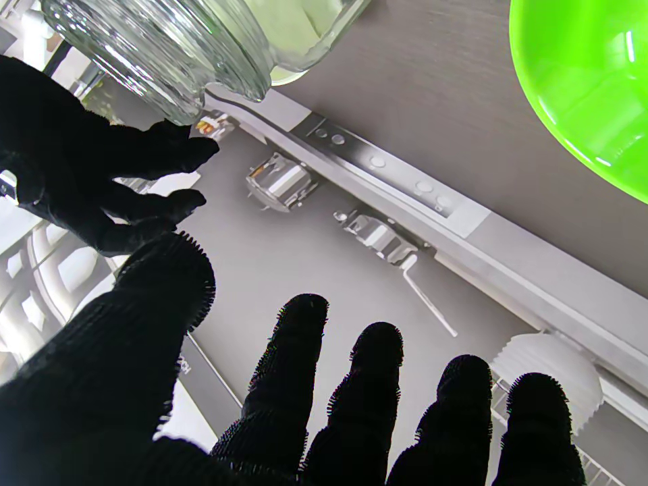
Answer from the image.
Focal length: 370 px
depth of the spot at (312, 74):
584mm
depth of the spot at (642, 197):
187mm
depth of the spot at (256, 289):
590mm
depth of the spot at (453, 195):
552mm
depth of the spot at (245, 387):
514mm
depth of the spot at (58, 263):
767mm
